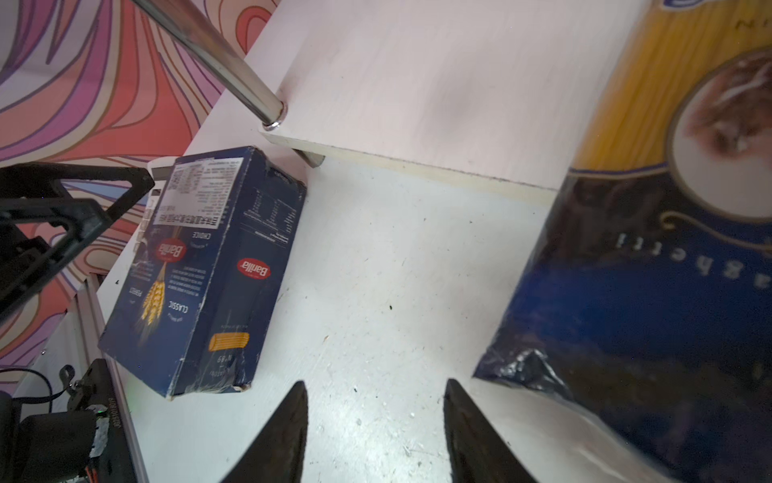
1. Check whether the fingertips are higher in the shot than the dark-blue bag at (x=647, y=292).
no
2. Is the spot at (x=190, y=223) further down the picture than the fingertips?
no
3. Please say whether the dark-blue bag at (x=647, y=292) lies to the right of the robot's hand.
yes
